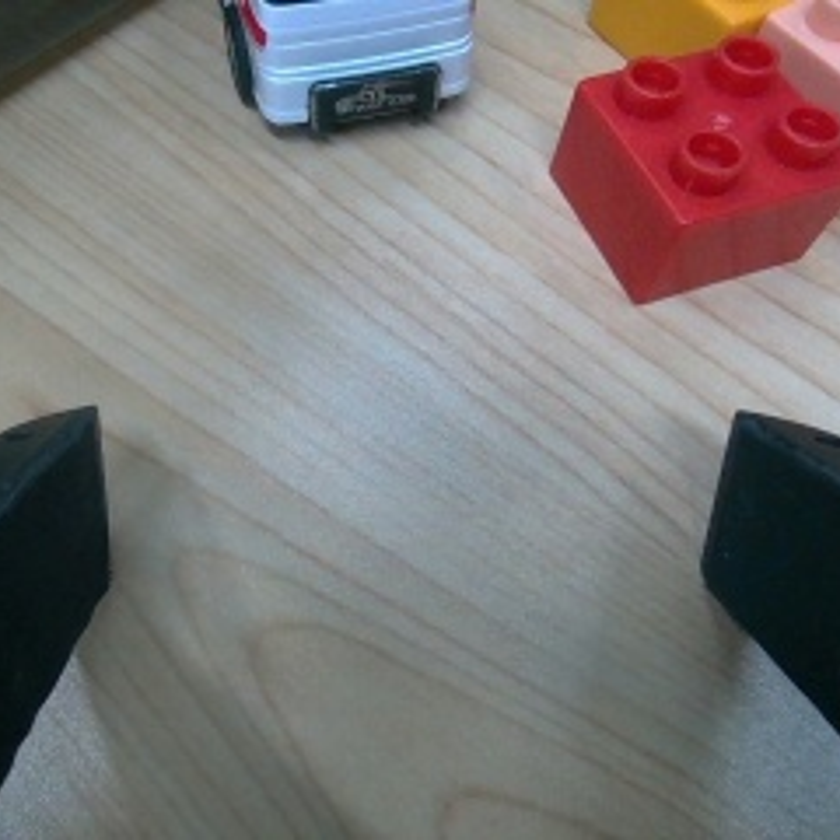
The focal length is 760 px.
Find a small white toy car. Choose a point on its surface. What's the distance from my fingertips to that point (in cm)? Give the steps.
Where the fingertips would meet: pixel (391, 463), depth ≈ 11.2 cm
Small white toy car: pixel (341, 61), depth ≈ 12.7 cm
Forward = object depth - fingertip depth = 12.7 - 11.2 = 1.5 cm
Right of the fingertips ≈ -0.7 cm
Down from the fingertips ≈ -6.7 cm
Straight-line distance = √(forward² + right² + down²) = √(1.5² + (-0.7)² + (-6.7)²) = 6.9 cm
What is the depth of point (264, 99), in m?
0.132
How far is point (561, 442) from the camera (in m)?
0.110
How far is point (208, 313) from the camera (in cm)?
12.1
